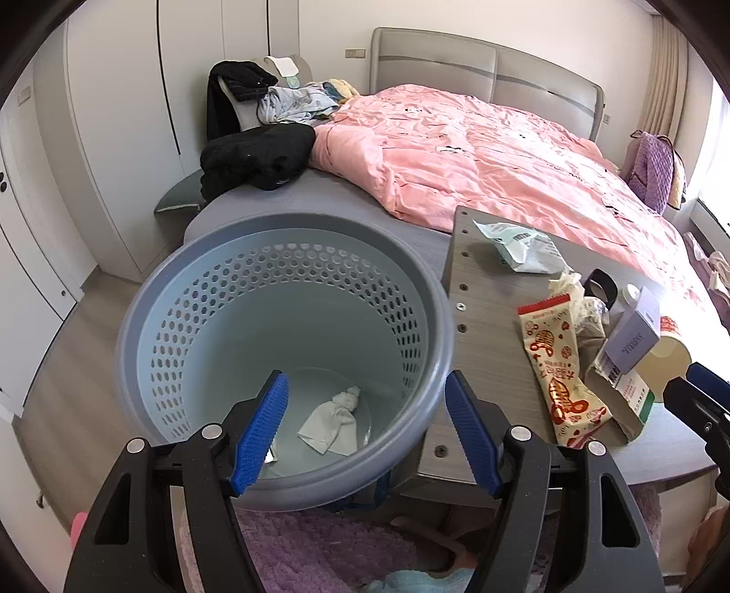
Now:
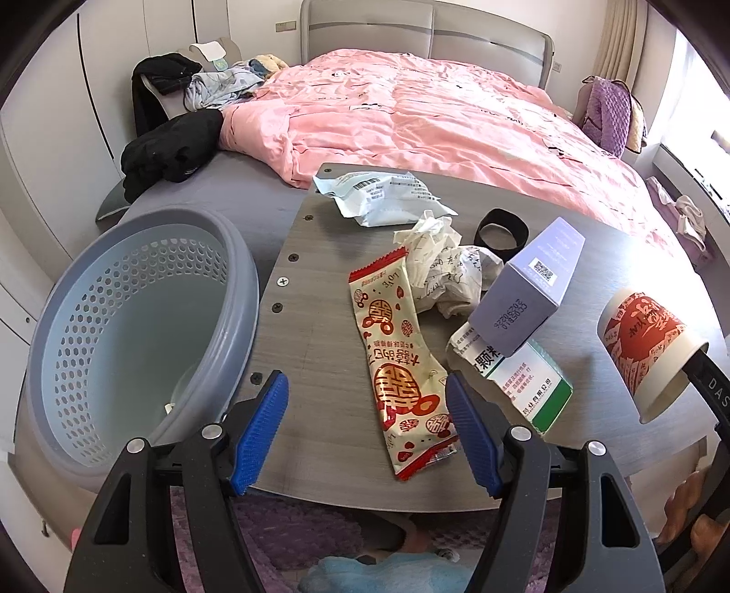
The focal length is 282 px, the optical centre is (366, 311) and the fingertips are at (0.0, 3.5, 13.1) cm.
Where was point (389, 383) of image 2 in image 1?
[558, 390]
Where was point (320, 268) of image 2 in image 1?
[487, 300]
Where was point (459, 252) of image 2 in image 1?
[591, 301]
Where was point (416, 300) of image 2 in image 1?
[574, 333]
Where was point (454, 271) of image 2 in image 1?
[592, 315]
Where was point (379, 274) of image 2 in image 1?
[550, 311]
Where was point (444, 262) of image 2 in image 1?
[584, 307]
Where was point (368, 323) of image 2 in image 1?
[534, 347]
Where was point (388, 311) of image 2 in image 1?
[550, 339]
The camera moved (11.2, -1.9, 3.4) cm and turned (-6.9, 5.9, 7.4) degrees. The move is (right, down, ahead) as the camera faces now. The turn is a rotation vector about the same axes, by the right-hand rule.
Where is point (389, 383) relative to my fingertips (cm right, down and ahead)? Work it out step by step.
Same point in image 1: (558, 390)
Lens distortion: too large to triangulate
Depth ≈ 14.6 cm
Right of the camera = (x - centre x) × depth / focal length = (389 - 366) × 14.6 / 282 = 1.2 cm
Down from the camera = (y - centre y) × depth / focal length = (383 - 311) × 14.6 / 282 = 3.7 cm
From the fingertips = (right, down, depth) - fingertips = (1.2, 3.7, 14.6) - (0.0, 3.5, 13.1) = (1.2, 0.2, 1.5) cm
Between the fingers? maybe
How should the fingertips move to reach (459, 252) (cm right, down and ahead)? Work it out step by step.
Same point in image 1: (591, 301)
Lens distortion: too large to triangulate
Depth ≈ 16.5 cm
Right of the camera ≈ 5.7 cm
Down from the camera ≈ -3.7 cm
From the fingertips = (right, down, depth) - fingertips = (5.7, -3.7, 16.5) - (0.0, 3.5, 13.1) = (5.7, -7.2, 3.4) cm
Between the fingers? no
